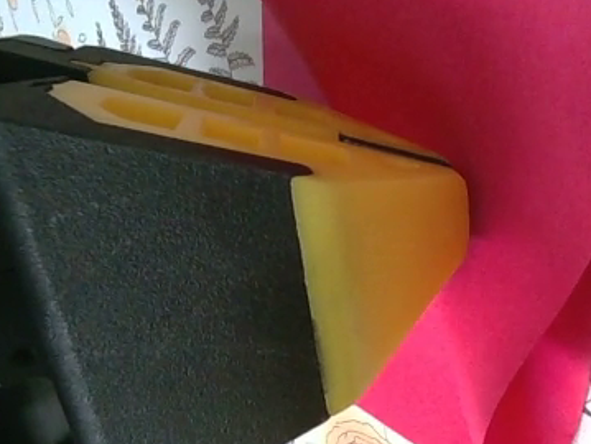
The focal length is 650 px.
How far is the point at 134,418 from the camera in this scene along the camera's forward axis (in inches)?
3.36

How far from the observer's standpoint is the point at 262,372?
8.5 cm

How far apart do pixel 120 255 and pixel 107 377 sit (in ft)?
0.054

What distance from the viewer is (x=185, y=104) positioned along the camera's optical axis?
105mm

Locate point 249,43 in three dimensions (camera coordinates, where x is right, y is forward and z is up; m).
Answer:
(-0.011, 0.159, 0.043)

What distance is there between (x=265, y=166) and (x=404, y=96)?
0.045 m

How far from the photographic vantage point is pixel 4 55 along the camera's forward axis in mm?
103

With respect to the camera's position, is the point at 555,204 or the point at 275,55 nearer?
the point at 555,204

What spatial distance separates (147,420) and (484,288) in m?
0.059

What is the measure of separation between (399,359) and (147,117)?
0.079 m

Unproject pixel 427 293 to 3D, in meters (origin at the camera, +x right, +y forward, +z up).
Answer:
(0.021, 0.099, -0.011)

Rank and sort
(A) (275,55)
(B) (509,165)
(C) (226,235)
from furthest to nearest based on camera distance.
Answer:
1. (A) (275,55)
2. (B) (509,165)
3. (C) (226,235)

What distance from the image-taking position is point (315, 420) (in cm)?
8.9

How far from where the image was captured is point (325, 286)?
0.083m

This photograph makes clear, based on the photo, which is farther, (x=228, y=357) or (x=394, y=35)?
(x=394, y=35)

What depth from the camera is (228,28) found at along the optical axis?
0.164m

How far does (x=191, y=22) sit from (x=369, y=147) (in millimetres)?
94

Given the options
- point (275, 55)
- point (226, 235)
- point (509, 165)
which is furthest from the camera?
point (275, 55)

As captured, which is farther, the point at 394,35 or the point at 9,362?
the point at 394,35

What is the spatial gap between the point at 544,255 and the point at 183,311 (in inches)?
2.21

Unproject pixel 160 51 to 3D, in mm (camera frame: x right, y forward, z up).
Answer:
(-39, 197, 50)

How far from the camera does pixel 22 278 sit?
0.079 m

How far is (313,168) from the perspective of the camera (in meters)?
0.082
